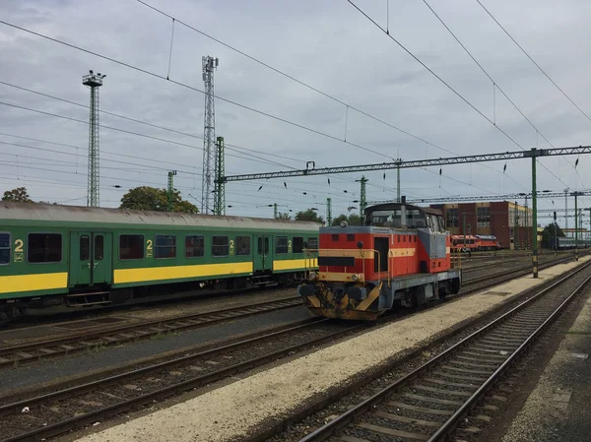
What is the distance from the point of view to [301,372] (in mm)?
7809

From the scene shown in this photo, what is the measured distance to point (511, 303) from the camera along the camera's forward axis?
55.3 feet

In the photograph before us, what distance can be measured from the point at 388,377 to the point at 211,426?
3455 millimetres

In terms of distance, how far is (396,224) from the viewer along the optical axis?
47.9ft

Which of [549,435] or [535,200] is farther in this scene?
[535,200]

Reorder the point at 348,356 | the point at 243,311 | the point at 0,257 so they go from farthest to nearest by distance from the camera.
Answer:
the point at 243,311
the point at 0,257
the point at 348,356

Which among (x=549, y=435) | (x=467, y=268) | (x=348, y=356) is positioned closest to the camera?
(x=549, y=435)

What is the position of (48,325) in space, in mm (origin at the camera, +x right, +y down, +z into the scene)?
(-6799, 2877, 12711)

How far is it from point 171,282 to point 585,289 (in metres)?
19.3

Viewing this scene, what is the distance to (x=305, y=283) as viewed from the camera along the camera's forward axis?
13.1 meters

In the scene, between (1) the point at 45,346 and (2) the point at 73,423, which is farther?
(1) the point at 45,346

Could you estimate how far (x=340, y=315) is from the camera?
487 inches

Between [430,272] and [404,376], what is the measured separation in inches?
321

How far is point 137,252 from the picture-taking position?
1519cm

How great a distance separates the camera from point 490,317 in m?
13.9

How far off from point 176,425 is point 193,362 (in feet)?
10.7

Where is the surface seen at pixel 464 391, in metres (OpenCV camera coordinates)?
(2.65, 2.67, 7.23)

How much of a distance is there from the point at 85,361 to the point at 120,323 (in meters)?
3.92

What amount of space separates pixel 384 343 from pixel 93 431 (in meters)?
6.17

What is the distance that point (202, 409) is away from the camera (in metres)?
6.13

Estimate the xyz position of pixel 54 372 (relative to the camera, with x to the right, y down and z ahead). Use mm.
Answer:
(-4287, 2700, 8211)

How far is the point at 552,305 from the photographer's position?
16453 mm

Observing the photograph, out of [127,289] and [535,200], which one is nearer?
[127,289]
